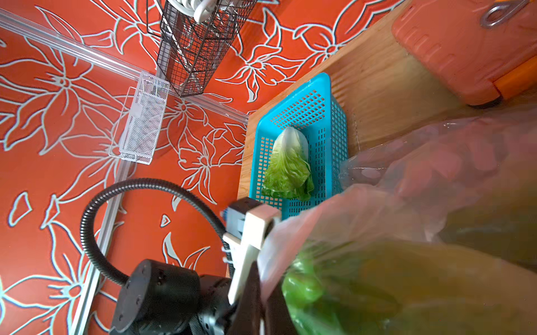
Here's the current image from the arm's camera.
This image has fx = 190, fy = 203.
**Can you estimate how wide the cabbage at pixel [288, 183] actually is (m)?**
Around 0.104 m, I'd say.

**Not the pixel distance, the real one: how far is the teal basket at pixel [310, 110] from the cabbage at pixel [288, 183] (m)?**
Looks like 0.174 m.

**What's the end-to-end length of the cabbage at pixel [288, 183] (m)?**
Somewhere around 0.163 m.

